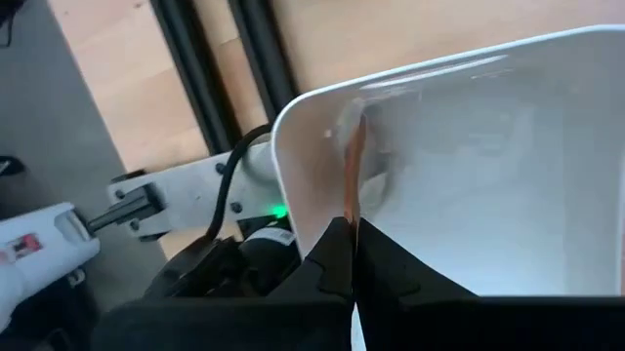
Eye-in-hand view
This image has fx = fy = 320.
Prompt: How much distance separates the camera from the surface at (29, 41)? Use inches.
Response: I'd say 53.1 in.

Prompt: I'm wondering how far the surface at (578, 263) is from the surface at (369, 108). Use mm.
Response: Around 150 mm.

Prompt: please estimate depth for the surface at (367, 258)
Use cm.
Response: 7.5 cm from the camera.

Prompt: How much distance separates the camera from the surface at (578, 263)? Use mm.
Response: Approximately 180 mm.

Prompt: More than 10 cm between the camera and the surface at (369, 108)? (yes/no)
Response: Yes

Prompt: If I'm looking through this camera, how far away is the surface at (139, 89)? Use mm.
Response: It's roughly 250 mm from the lens.

